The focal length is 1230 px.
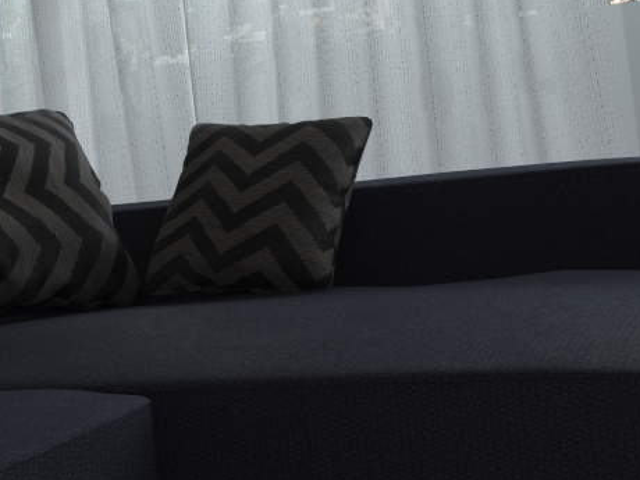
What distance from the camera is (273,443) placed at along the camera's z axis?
1593mm

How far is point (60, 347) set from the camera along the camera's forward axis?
189 centimetres

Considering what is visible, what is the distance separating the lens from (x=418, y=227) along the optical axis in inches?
93.4

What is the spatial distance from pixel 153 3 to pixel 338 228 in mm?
1241

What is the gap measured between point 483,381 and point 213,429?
370mm

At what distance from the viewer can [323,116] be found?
3.09 metres

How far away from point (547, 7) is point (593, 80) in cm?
21

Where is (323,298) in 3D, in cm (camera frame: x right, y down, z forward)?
(1, 10, 206)

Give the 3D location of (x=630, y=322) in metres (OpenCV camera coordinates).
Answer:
(0.41, 0.11, 1.63)

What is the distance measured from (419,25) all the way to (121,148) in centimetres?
93

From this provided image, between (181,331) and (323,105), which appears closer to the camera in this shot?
(181,331)

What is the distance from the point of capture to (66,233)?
95.7 inches

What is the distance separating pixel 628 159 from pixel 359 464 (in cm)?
98

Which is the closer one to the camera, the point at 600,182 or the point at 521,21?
the point at 600,182

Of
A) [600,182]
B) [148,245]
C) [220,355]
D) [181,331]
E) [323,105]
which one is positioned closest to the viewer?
[220,355]

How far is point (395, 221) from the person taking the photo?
239 cm

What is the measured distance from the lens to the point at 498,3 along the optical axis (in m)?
2.95

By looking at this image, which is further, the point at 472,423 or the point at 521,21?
the point at 521,21

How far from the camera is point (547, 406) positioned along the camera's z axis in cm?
145

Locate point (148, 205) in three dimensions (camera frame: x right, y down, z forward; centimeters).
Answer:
(-36, -8, 263)

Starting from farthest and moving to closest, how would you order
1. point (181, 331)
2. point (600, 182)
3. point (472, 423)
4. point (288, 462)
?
1. point (600, 182)
2. point (181, 331)
3. point (288, 462)
4. point (472, 423)

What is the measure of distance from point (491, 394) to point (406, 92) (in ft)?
5.55

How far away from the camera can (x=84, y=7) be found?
11.0 ft
